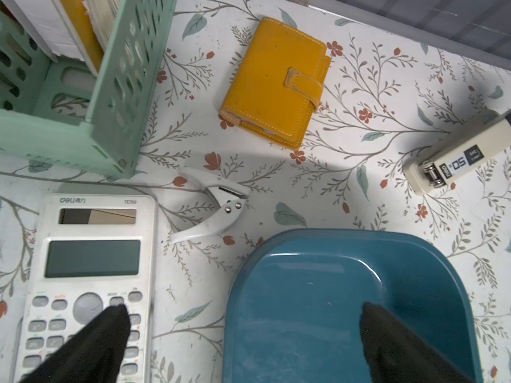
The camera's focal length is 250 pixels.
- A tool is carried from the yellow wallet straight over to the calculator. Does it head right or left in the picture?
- left
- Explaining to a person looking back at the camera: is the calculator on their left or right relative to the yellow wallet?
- right
